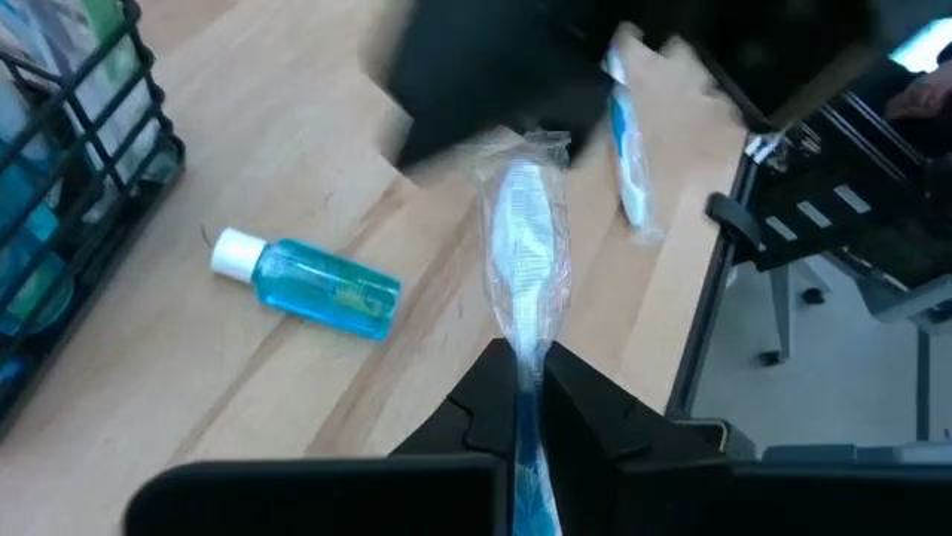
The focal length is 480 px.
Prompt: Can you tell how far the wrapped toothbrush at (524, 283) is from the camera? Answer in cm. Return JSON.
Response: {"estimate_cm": 10.7}

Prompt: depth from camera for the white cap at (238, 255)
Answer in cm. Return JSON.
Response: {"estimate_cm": 22.5}

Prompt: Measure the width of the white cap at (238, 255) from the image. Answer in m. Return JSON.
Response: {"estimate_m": 0.020}

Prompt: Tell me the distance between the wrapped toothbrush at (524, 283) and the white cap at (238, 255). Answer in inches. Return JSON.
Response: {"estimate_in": 6.7}

